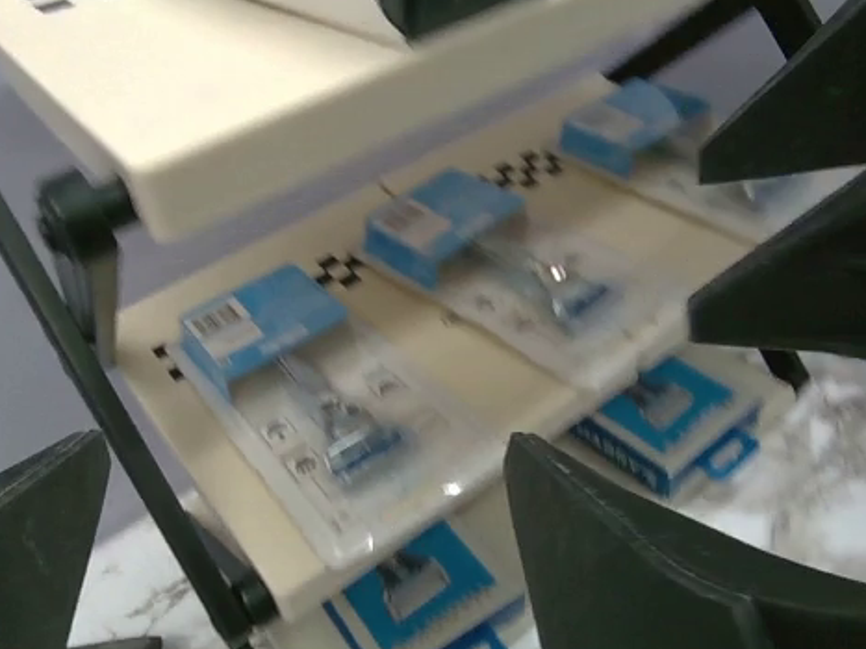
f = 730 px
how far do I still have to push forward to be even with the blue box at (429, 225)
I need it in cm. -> 27.5
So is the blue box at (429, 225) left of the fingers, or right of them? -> right
